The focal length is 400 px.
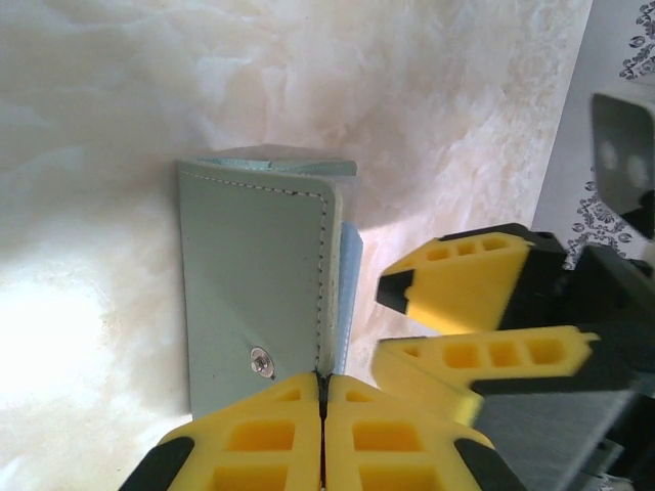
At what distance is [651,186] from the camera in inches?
4.44

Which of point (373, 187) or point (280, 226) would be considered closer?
point (280, 226)

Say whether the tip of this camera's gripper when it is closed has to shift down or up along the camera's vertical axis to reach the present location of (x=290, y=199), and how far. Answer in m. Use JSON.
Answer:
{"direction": "up", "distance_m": 0.045}

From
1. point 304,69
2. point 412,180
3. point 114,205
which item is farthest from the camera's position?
point 412,180

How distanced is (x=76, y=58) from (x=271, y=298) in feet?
0.250

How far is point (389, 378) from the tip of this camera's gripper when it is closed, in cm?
4.5

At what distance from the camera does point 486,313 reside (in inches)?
6.96

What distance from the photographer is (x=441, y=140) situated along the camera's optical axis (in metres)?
0.261

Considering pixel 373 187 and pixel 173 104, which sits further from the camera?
pixel 373 187

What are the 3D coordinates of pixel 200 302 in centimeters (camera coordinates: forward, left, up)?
(13.1, 3.9, -1.7)

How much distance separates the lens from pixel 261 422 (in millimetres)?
70

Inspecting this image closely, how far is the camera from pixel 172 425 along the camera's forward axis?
0.514 ft

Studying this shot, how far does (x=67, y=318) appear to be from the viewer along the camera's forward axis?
114 mm

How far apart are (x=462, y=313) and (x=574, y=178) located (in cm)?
48.9

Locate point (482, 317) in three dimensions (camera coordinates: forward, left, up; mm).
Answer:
(178, -72, -30)

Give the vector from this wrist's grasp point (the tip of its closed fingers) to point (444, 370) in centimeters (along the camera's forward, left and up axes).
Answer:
(2.2, -3.5, -0.1)

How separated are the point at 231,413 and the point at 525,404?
7.7 centimetres

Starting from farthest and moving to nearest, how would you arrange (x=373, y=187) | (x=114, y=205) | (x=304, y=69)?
(x=373, y=187)
(x=304, y=69)
(x=114, y=205)

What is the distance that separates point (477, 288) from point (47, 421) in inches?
6.37

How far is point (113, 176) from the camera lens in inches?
4.44

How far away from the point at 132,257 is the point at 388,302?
0.352ft

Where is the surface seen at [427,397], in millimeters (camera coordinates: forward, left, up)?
(119, -32, -44)

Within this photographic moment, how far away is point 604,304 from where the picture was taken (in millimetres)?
141

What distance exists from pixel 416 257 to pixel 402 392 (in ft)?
0.226

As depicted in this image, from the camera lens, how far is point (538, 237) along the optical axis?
17.1 centimetres

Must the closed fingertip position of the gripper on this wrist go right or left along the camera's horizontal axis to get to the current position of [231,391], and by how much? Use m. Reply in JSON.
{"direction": "left", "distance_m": 0.029}

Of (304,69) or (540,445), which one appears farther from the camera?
(304,69)
